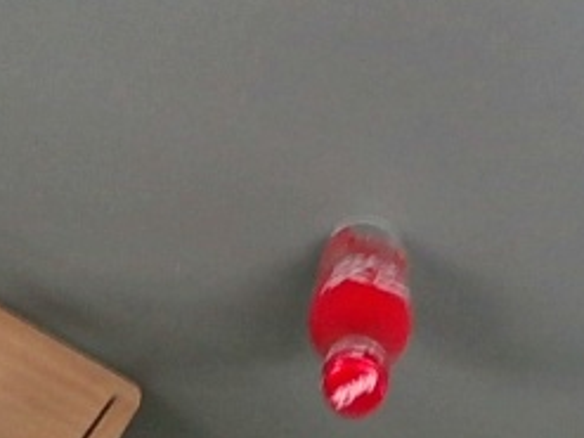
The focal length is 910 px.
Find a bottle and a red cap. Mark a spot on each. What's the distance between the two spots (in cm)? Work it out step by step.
Bottle: pixel (360, 304), depth ≈ 42.8 cm
Red cap: pixel (355, 375), depth ≈ 37.9 cm
Difference in the image plane ≈ 2.3 cm
Depth difference = 42.8 - 37.9 = 4.9 cm
Distance = √(difference in the image plane² + depth difference²) = √(2.3² + 4.9²) = 5.4 cm
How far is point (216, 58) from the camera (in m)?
0.542
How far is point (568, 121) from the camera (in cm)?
54.5
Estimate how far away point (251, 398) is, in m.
0.584
